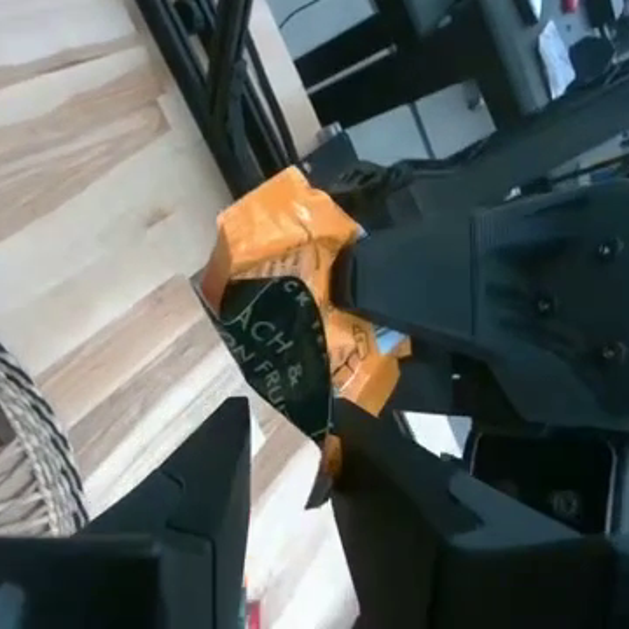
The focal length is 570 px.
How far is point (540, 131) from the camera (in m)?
0.423
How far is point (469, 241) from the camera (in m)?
0.133
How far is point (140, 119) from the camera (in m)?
0.469
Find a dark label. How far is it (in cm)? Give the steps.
Location: (280, 350)
Edge pixels: (248, 281), (328, 430)
Span in pixels = √((328 − 248)² + (430 − 281)²) = 169 px
Real span ≈ 3.0 cm
Distance = focal length × real span / span in pixels = 570 × 3.0 / 169 = 10.1 cm
